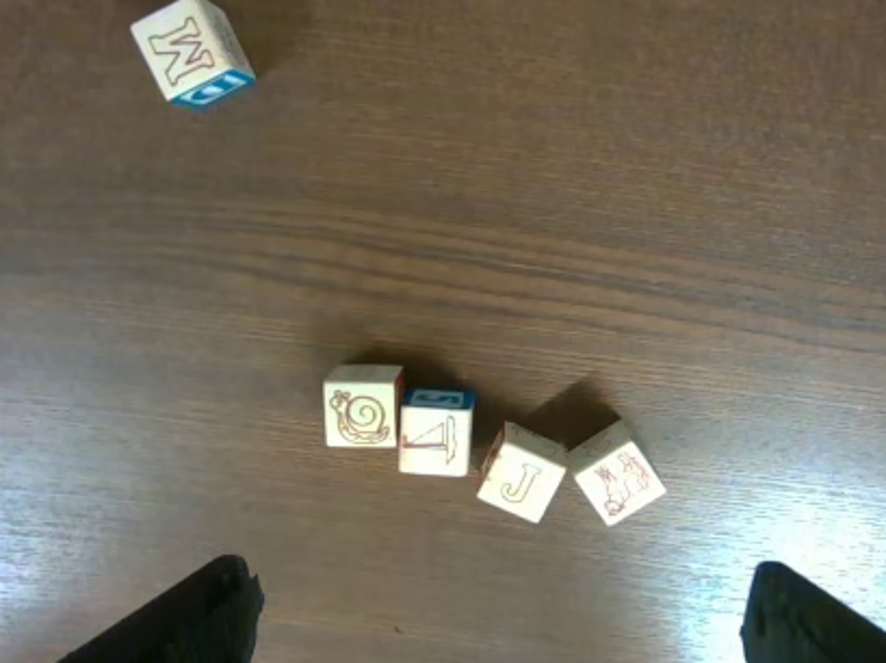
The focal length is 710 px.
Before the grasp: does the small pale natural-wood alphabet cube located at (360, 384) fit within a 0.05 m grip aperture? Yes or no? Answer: yes
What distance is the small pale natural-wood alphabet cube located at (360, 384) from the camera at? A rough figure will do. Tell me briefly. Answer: 0.30 m.
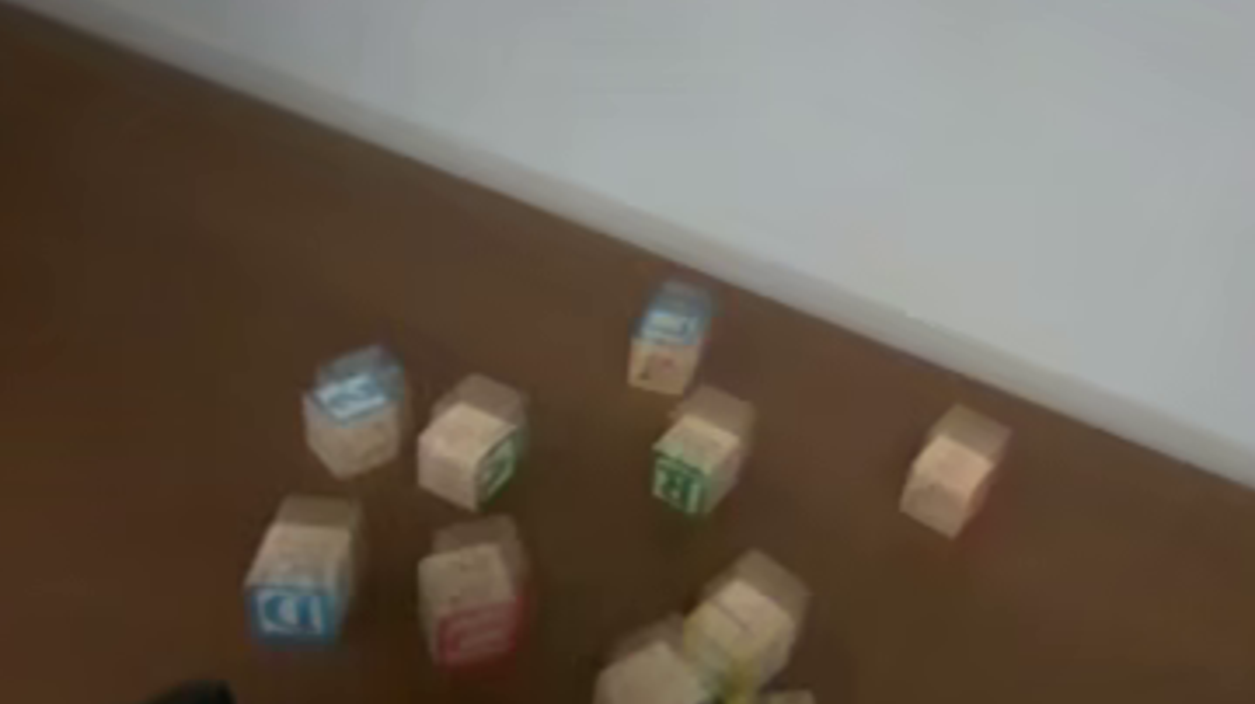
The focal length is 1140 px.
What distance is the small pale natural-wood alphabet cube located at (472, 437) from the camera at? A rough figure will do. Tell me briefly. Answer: 0.49 m.
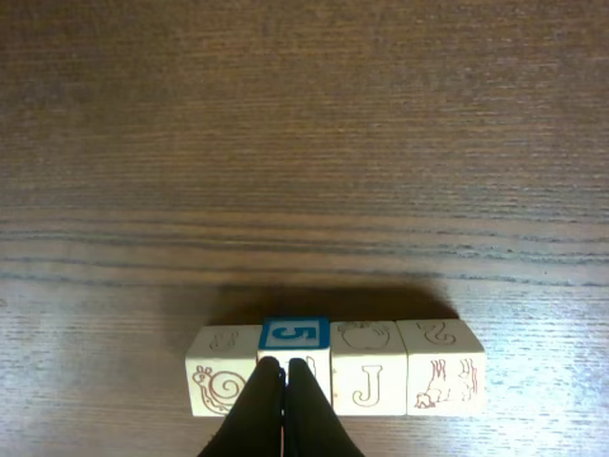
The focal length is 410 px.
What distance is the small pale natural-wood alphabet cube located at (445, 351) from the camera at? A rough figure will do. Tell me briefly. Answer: 0.16 m.
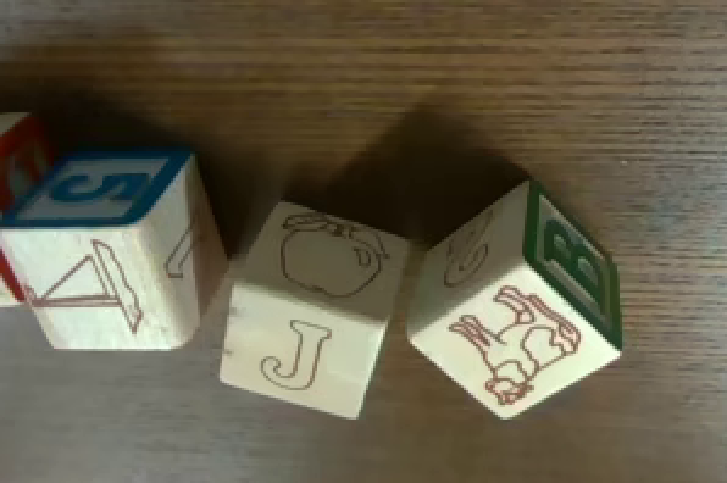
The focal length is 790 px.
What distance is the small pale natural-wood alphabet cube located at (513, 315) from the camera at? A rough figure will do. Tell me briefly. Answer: 0.15 m.
